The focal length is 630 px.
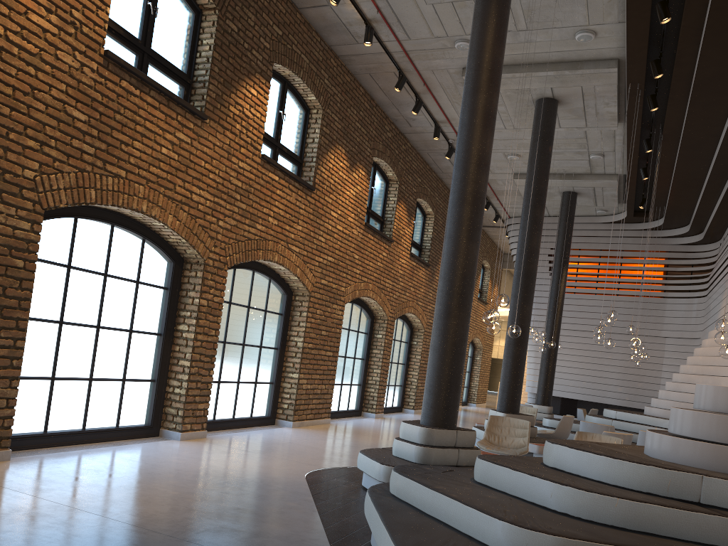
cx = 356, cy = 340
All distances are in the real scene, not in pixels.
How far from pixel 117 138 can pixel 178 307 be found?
225 centimetres

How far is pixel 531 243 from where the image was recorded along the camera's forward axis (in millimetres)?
10398

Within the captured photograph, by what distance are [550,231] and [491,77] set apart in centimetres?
1291

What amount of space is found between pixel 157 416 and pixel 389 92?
7255 millimetres

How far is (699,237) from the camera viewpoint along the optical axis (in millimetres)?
16075

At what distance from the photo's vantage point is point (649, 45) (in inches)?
340

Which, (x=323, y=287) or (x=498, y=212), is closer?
(x=323, y=287)

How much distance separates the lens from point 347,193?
1121cm

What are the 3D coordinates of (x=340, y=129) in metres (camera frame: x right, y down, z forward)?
(-0.28, -3.61, 10.67)

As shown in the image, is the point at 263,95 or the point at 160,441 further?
the point at 263,95

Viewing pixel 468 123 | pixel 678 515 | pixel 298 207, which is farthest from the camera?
pixel 298 207

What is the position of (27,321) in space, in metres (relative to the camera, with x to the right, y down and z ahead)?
(-2.90, -0.17, 5.53)

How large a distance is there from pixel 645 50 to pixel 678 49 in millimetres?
410

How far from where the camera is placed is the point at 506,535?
3318mm

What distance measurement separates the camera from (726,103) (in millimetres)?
9344

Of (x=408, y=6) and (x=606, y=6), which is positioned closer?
(x=606, y=6)

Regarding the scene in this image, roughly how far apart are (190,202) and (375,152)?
18.9ft

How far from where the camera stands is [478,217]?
6.37 metres

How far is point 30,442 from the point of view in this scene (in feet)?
19.9

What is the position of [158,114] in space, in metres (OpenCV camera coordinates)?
(-2.12, -2.42, 6.70)

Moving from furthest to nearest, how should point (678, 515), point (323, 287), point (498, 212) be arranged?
1. point (498, 212)
2. point (323, 287)
3. point (678, 515)

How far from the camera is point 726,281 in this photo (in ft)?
41.5

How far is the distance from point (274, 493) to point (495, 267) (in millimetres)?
19701
